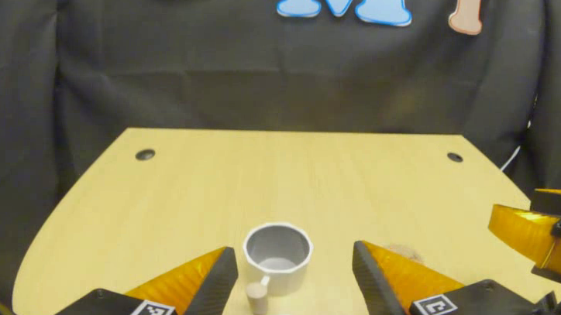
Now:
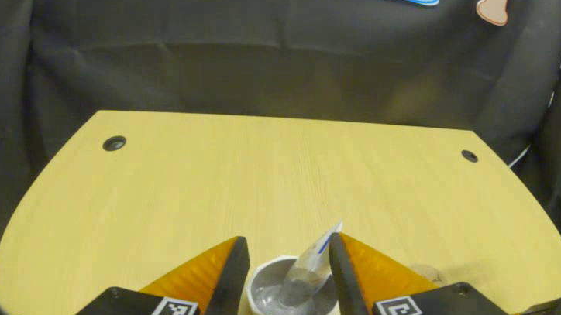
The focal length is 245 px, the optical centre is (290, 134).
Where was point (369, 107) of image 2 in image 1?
[361, 119]
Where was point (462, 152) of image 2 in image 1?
[448, 154]
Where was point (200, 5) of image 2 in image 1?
[211, 38]
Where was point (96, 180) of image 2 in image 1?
[131, 181]
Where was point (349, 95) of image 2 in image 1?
[341, 109]
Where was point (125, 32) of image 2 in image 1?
[148, 60]
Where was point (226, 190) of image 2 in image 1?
[238, 185]
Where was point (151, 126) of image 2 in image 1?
[174, 142]
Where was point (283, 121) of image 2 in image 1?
[286, 134]
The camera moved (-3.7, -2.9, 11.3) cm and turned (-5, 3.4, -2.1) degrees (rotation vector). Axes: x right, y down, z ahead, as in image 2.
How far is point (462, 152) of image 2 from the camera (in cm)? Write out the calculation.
Match in image 1: (448, 154)
Lens distortion: too large to triangulate
Estimated depth ≈ 57.8 cm
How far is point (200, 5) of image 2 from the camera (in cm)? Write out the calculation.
Match in image 1: (211, 38)
Lens distortion: too large to triangulate
Estimated depth ≈ 49.5 cm
